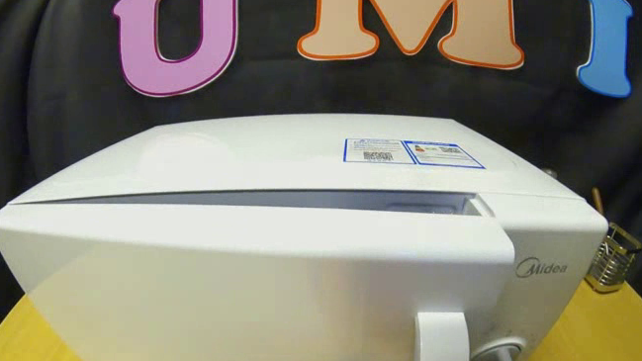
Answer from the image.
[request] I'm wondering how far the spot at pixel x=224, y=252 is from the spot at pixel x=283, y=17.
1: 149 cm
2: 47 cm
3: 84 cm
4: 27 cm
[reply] 2
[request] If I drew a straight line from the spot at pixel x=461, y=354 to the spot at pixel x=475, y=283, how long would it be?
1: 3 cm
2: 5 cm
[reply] 1
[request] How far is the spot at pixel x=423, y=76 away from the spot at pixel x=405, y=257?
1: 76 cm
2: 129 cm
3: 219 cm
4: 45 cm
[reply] 4
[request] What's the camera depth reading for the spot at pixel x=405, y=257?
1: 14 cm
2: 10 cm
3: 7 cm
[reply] 2
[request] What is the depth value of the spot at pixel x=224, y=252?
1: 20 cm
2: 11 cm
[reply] 2
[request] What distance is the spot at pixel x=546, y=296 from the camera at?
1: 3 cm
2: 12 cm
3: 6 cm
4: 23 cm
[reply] 2
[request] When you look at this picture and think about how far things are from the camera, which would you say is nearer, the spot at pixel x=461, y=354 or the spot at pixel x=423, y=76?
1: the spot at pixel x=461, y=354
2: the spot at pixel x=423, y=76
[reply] 1
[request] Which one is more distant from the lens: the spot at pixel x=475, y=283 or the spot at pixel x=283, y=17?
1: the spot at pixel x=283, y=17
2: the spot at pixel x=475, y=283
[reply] 1
